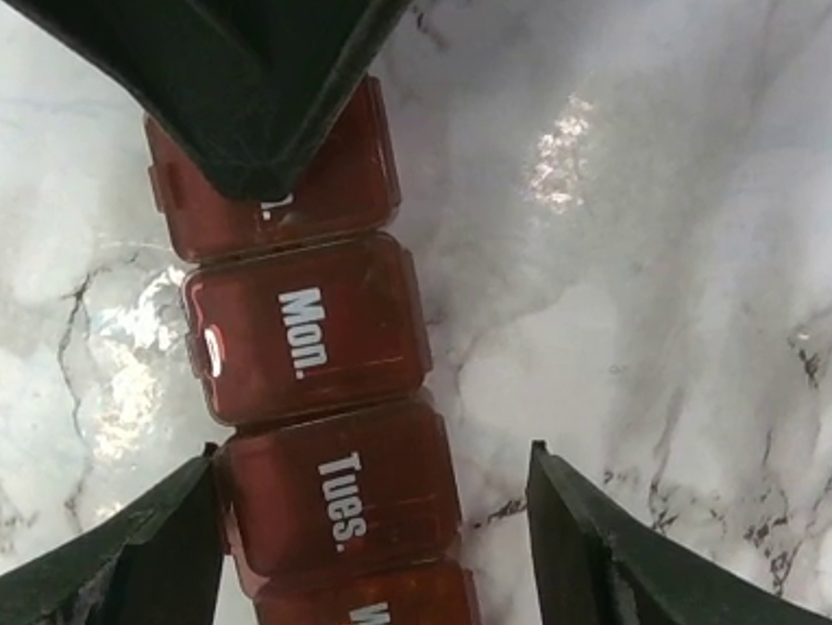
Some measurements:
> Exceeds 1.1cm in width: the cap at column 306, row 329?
Yes
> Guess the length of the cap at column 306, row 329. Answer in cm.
4.0
